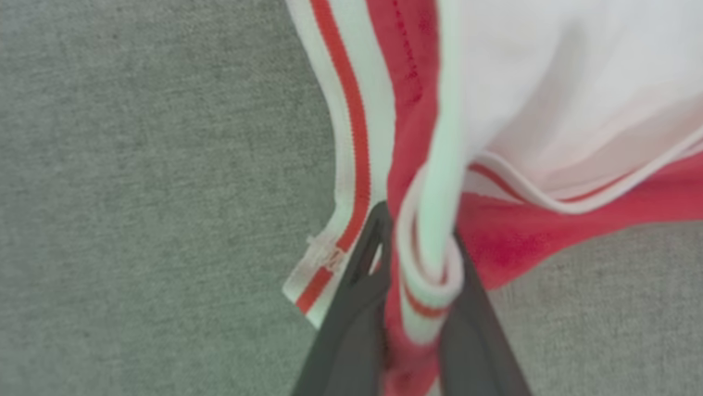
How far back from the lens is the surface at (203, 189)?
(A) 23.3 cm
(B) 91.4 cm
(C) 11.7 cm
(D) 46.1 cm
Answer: (C) 11.7 cm
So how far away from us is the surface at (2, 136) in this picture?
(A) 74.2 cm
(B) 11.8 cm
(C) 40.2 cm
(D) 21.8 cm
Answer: (B) 11.8 cm
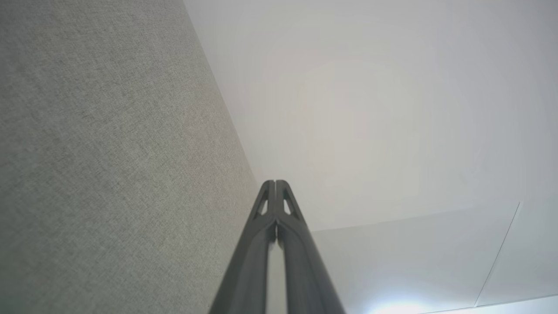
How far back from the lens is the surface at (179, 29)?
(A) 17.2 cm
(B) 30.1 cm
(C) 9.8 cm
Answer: (B) 30.1 cm
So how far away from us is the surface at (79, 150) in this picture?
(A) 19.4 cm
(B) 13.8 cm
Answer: (B) 13.8 cm
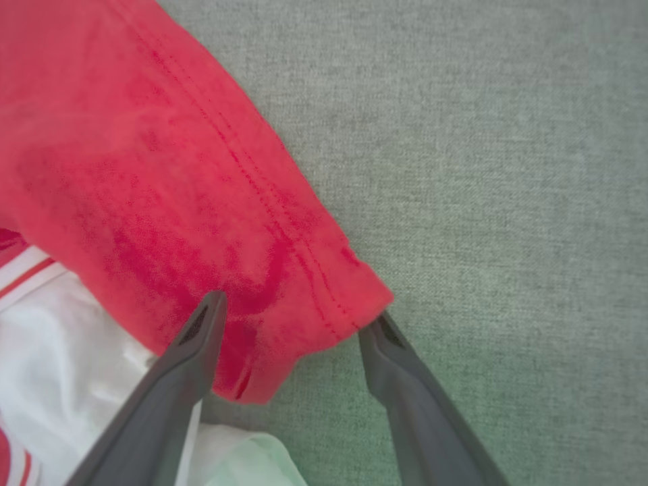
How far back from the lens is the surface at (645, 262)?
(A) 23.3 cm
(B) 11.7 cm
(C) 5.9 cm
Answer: (B) 11.7 cm
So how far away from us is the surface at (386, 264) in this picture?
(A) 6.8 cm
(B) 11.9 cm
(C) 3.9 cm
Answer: (B) 11.9 cm
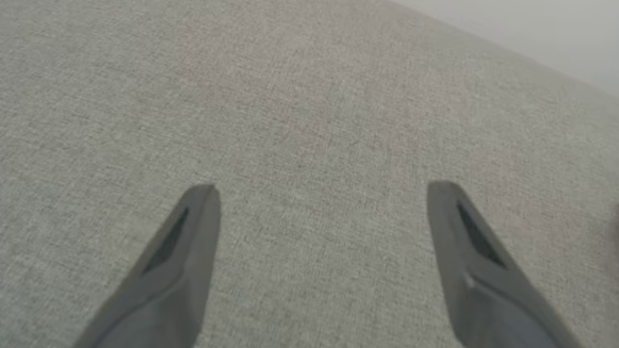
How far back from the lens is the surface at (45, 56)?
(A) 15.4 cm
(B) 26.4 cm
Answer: (B) 26.4 cm
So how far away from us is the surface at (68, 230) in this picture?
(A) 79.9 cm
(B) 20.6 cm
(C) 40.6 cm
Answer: (B) 20.6 cm
